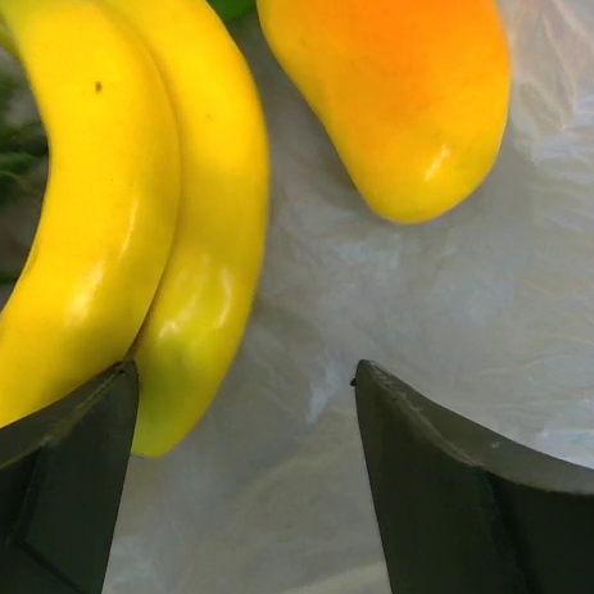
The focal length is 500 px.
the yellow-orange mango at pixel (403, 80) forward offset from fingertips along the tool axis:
57 mm.
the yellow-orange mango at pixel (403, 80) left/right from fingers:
Right 43 mm.
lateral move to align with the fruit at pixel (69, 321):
Left 41 mm.
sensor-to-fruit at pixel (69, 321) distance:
117 mm.
